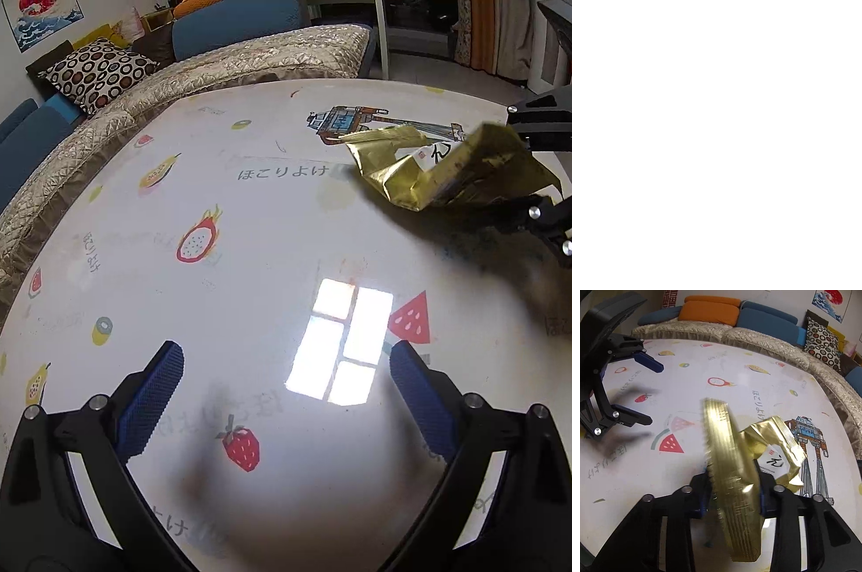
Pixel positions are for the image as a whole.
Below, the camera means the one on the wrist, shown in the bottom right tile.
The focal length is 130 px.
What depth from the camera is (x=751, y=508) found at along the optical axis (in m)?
0.068

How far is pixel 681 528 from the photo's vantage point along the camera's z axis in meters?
0.048

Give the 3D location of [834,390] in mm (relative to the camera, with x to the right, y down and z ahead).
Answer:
(670, -249, 554)

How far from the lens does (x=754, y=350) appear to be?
0.888m

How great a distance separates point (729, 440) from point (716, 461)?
16 millimetres

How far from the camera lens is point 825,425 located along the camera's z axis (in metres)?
0.241

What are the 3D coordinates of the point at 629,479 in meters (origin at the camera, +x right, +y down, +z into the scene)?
(-0.111, 0.057, 0.125)

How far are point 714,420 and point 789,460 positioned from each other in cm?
7.8

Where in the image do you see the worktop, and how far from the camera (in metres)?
[623,474], 0.126 metres

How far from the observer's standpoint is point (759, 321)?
111.7cm

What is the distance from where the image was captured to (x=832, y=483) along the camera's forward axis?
5.95 inches

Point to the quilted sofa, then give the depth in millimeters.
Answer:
(839, 381), 660 millimeters

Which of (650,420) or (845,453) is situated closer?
(650,420)

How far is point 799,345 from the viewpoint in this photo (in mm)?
1196

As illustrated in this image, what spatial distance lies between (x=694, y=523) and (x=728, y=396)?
210 millimetres

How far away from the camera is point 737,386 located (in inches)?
10.52

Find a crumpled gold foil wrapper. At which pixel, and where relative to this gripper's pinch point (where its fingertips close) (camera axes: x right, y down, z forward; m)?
[737, 463], offset (-0.002, -0.017, -0.049)

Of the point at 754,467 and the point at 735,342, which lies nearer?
the point at 754,467

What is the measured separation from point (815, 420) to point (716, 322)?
1.575 metres

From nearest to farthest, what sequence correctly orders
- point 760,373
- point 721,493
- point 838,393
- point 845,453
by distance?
point 721,493 < point 845,453 < point 760,373 < point 838,393
